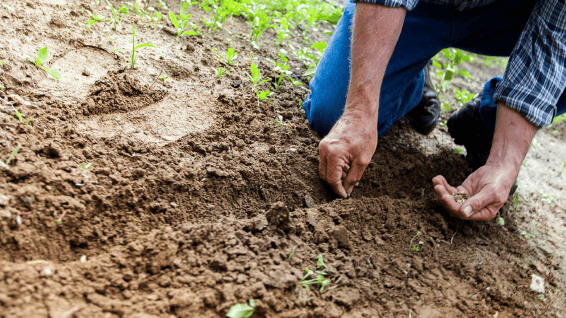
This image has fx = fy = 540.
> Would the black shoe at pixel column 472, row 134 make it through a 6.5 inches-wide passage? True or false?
true
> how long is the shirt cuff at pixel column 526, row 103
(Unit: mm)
Maybe 131 millimeters.
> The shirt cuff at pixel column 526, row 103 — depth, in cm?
It's roughly 109.9 centimeters from the lens.
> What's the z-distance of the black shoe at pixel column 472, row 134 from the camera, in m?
Its depth is about 1.379 meters.
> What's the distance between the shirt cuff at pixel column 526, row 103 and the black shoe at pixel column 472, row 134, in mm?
I'd say 284 millimeters.
